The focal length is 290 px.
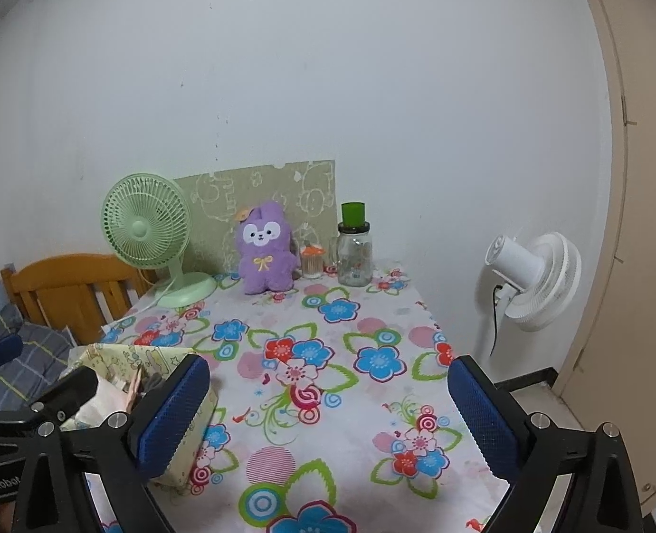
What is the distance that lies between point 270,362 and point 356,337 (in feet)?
0.506

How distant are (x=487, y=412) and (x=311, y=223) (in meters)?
0.719

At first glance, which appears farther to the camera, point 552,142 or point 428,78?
point 552,142

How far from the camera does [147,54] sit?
1.769 ft

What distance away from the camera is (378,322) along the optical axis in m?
0.535

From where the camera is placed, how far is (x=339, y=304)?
606mm

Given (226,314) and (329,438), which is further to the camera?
(226,314)

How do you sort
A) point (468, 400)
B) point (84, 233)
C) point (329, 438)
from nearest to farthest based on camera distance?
point (468, 400) → point (329, 438) → point (84, 233)

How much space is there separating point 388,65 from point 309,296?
61.7cm

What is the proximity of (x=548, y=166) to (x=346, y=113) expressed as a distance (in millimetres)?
674

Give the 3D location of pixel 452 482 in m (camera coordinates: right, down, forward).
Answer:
(0.134, 0.231, 0.229)

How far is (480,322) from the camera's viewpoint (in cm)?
91.6

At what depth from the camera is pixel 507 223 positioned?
782mm

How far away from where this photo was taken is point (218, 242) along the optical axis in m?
0.774

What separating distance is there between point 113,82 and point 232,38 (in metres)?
0.385

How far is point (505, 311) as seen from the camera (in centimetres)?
71.9

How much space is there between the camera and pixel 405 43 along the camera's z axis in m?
0.582

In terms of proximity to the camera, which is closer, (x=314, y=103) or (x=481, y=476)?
(x=481, y=476)

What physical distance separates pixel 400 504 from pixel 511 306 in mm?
664

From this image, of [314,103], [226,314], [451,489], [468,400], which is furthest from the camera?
[314,103]

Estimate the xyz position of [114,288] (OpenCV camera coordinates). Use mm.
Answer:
(-697, 67, 768)

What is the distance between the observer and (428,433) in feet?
0.983

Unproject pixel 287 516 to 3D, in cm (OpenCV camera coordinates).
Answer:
(-4.1, 25.1, 21.3)
